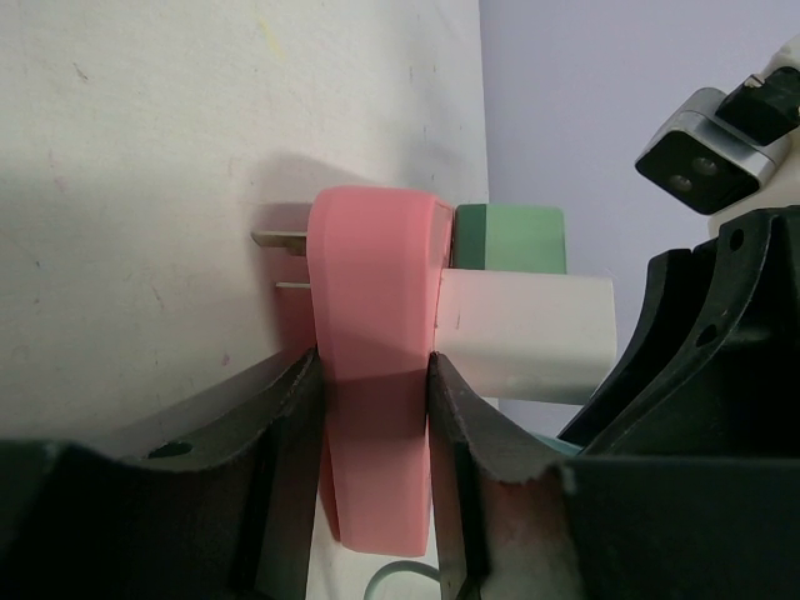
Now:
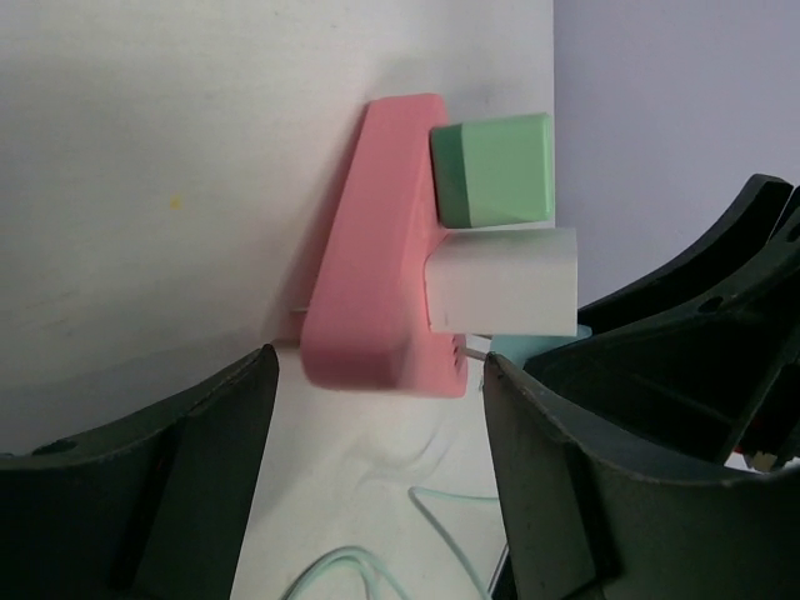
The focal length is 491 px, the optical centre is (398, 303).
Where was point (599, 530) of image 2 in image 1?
on the gripper
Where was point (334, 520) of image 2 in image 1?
hidden
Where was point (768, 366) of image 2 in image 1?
moved
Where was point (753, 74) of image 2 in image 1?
[655, 118]
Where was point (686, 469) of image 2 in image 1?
on the gripper
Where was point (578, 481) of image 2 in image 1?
on the gripper
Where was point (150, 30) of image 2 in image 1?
out of view
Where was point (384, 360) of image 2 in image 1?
moved
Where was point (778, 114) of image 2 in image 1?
hidden
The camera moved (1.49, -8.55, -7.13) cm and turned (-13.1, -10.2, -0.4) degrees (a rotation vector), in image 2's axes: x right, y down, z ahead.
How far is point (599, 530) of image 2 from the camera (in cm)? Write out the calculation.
Same point in image 1: it moves with the camera, so can't triangulate
Depth by eye: about 6.3 cm
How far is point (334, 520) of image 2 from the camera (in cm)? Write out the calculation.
Same point in image 1: hidden, so can't triangulate
Depth by eye: about 21.7 cm
